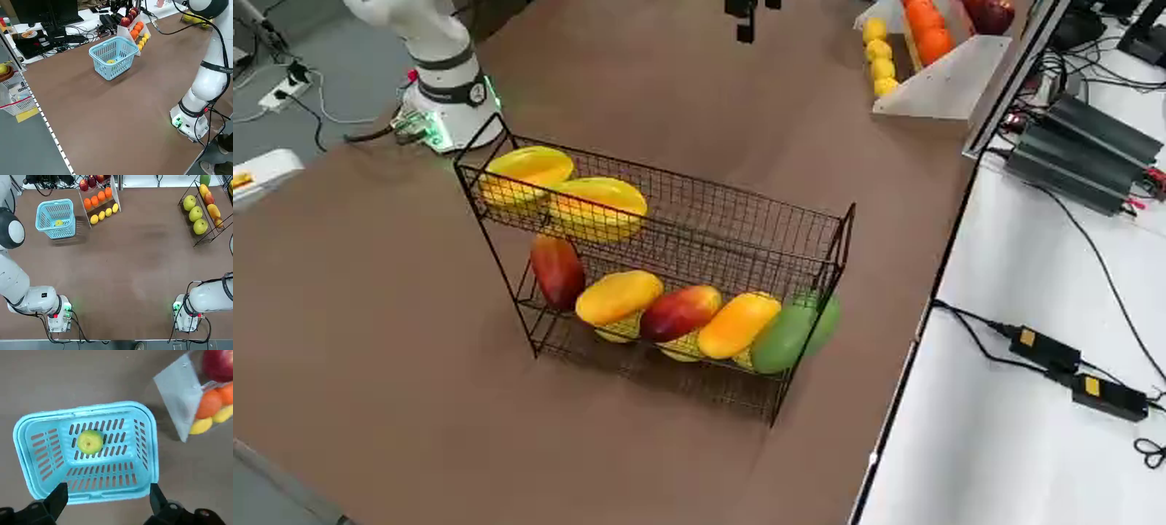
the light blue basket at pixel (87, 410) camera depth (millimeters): 300
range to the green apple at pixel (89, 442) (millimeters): 434
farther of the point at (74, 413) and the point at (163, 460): point at (163, 460)
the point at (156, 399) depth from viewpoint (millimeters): 466
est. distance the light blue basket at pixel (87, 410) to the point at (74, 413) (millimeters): 32
